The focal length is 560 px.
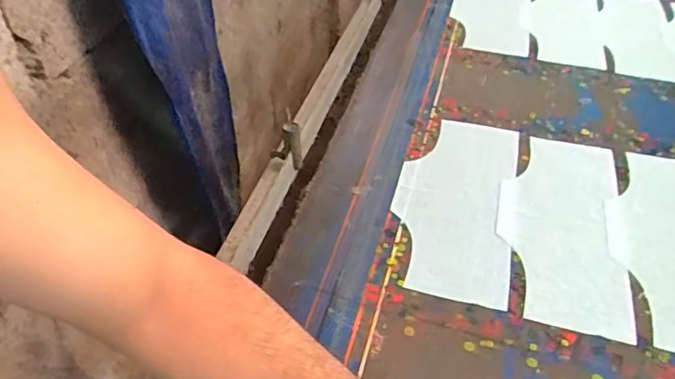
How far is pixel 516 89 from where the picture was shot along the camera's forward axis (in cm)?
85.6

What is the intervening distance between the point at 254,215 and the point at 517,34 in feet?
2.31

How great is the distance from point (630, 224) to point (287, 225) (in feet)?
1.31

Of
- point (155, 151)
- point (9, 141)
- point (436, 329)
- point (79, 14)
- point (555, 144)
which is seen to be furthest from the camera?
point (155, 151)

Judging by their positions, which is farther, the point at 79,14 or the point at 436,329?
the point at 79,14

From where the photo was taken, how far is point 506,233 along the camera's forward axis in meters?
0.63

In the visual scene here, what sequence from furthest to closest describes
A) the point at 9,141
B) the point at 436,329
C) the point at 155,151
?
the point at 155,151, the point at 436,329, the point at 9,141

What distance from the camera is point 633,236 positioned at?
632 mm

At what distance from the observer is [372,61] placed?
90.3 cm

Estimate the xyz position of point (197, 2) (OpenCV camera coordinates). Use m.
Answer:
(-0.282, -0.377, 1.115)

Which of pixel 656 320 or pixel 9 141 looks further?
pixel 656 320

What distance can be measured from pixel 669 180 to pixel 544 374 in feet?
1.19

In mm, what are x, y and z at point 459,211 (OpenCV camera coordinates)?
(144, 25, 652)

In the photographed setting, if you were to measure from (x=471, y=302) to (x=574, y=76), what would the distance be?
0.52 metres

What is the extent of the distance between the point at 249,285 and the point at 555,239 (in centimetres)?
38.6

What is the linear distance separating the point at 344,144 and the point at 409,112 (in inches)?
4.42

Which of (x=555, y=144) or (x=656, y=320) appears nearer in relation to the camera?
(x=656, y=320)

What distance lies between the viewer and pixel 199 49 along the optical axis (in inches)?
46.38

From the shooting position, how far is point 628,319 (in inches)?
21.88

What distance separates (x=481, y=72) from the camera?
89.6 cm

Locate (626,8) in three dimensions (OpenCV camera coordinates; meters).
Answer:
(0.581, -0.364, 1.115)

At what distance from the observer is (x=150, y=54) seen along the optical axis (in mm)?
938

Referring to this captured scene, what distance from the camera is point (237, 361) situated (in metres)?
0.37
